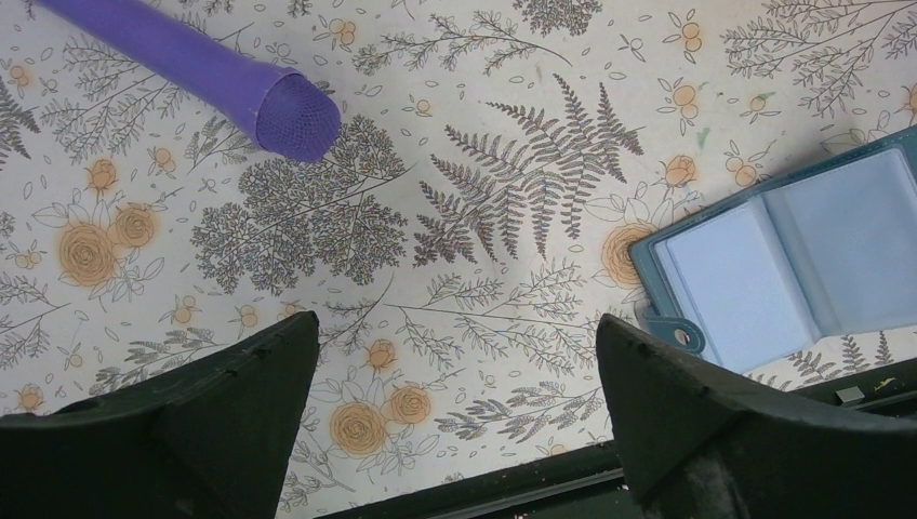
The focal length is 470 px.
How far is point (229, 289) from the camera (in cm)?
31.0
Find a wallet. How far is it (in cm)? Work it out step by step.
Location: (781, 270)
Edge pixels: (767, 181), (813, 344)
Size in pixels = √((813 - 767)² + (344 - 181)²) = 169 px
Real size ≈ 10.2 cm
Depth = focal length · real size / size in pixels = 470 · 10.2 / 169 = 28.4 cm
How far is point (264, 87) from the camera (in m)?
0.24
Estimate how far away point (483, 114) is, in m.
0.28
